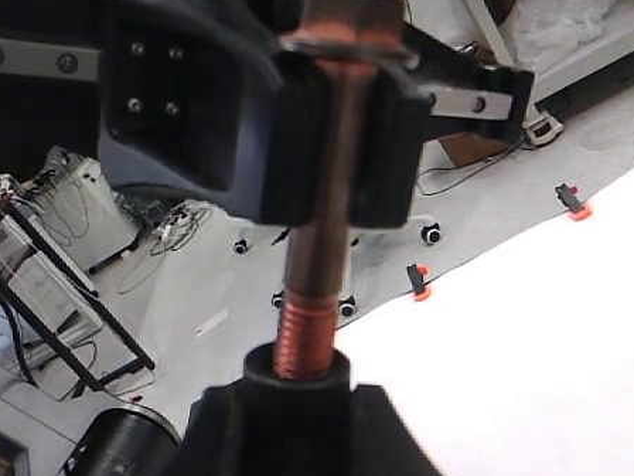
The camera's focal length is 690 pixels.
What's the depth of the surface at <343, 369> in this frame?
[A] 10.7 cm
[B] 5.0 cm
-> [A]
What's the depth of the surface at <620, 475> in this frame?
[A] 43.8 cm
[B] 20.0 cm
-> [A]
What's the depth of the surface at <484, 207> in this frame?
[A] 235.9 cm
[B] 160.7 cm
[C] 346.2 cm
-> [A]
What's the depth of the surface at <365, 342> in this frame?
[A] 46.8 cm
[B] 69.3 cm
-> [B]
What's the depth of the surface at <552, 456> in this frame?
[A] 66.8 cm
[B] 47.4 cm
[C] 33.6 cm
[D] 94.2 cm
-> [B]
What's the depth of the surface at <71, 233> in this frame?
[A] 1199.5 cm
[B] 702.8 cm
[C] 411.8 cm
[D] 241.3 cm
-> [C]
